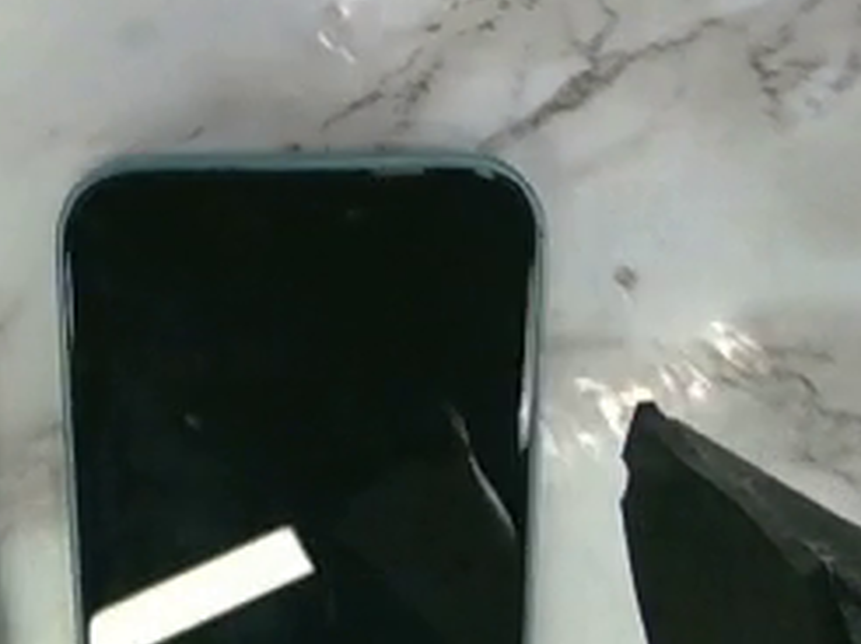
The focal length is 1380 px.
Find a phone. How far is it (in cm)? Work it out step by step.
Pixel: (299, 334)
Opposite edges: (83, 585), (528, 578)
Apparent size = sqrt((528 - 83)^2 + (585 - 578)^2) = 445 px
Physical size: about 6.9 cm
Depth = focal length * physical size / apparent size = 1380 * 6.9 / 445 = 21.4 cm
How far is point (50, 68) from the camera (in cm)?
20.3
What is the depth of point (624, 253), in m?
0.212
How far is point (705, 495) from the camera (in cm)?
11.8
